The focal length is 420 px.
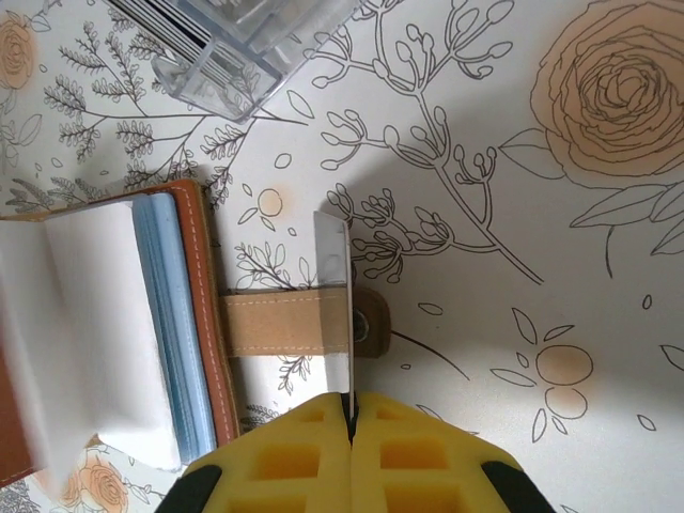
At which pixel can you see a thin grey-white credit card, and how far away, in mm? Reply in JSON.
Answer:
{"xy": [332, 241], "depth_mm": 121}

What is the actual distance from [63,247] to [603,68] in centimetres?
17.0

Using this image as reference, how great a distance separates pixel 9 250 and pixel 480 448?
155 millimetres

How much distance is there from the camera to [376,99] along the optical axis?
0.112 metres

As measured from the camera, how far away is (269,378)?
14.4cm

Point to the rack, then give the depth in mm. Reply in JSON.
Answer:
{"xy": [235, 43], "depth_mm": 97}

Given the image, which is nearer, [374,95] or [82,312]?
[374,95]

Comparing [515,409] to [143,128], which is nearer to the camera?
[515,409]

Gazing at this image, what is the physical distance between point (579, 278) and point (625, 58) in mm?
49

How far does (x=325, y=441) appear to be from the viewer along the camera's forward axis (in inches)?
2.76

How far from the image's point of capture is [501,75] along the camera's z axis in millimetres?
98

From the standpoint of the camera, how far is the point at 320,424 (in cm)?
7.6

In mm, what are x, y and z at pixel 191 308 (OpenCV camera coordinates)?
(-50, 17, 135)

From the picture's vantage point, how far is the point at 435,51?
0.339 feet

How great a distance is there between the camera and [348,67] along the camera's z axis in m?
0.113

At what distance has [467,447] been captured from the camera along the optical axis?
0.219 ft

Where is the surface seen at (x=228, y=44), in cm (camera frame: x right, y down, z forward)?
(-2.7, -4.9, 9.5)

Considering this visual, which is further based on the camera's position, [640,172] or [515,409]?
[515,409]

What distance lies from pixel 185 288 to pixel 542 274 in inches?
4.12
